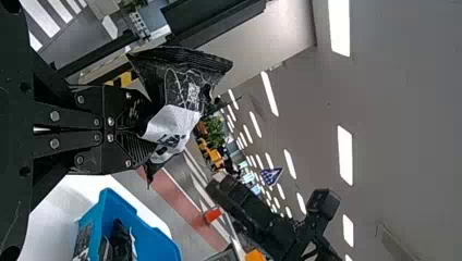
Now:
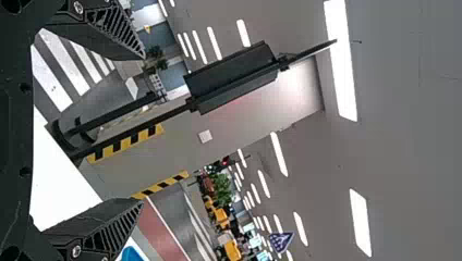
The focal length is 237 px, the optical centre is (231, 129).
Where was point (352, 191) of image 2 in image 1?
[339, 128]
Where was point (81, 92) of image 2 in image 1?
[50, 34]
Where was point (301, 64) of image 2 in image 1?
out of view
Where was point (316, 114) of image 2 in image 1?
[308, 50]
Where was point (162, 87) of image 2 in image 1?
[145, 27]
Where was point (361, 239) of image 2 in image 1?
[344, 171]
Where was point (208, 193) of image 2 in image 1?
[202, 135]
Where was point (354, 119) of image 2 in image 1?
[347, 54]
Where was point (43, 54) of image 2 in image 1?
out of view
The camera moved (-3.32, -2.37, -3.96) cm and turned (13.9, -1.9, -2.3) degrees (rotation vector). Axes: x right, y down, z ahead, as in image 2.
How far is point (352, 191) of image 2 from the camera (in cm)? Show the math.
Same point in image 1: (339, 128)
Lens distortion: small
With the camera's turn undone = (339, 128) rotated by (-13.9, 1.9, 2.3) degrees = (351, 192)
Disparity in x = 351 - 352 = -1 px, too small to triangulate
Estimated depth ≈ 313.9 cm
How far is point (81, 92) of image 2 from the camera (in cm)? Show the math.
Same point in image 1: (50, 34)
Lens distortion: small
With the camera's turn undone = (50, 34) rotated by (-13.9, 1.9, 2.3) degrees = (76, 91)
Disparity in x = 76 - 81 = -5 px, too small to triangulate
Estimated depth ≈ 296.1 cm
